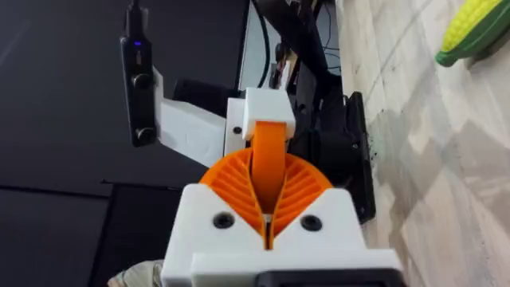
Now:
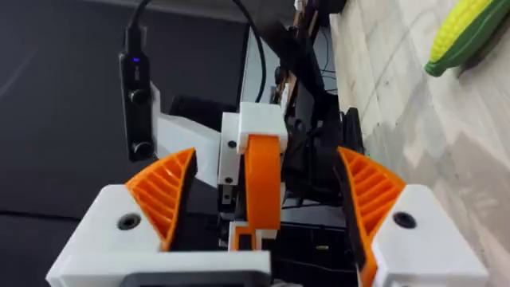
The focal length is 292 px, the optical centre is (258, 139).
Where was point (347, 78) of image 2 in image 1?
[352, 60]
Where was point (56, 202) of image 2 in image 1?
[57, 178]
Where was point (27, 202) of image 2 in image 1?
[28, 177]
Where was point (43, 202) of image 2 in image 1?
[44, 177]
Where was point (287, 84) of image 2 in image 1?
[288, 61]
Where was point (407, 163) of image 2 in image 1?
[412, 150]
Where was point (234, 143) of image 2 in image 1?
[240, 129]
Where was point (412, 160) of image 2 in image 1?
[417, 147]
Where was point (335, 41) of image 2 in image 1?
[340, 20]
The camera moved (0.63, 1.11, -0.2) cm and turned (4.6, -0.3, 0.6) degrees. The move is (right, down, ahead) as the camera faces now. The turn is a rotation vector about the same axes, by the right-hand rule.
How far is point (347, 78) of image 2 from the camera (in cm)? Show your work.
In image 1: (352, 60)
Lens distortion: small
Without the rotation = (352, 60) rotated by (-4.6, 0.3, -0.6) degrees = (351, 84)
Shift in y = 84 - 78 = 6 px, too small to triangulate
Depth by eye: about 53.2 cm
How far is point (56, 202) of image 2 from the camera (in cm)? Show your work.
In image 1: (57, 178)
Lens distortion: small
Without the rotation = (57, 178) rotated by (-4.6, 0.3, -0.6) degrees = (57, 204)
Shift in y = 204 - 202 = 2 px, too small to triangulate
Depth by eye: about 232.6 cm
